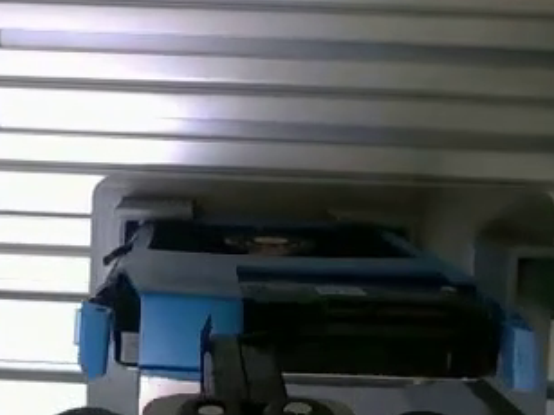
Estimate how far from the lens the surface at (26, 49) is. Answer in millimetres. About 319 mm
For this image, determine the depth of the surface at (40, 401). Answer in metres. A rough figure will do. About 0.34 m
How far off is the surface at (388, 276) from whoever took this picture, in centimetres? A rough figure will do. About 22 cm
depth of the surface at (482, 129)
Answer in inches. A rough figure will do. About 14 in
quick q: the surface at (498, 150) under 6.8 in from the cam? No
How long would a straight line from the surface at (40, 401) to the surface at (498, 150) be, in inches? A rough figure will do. About 10 in
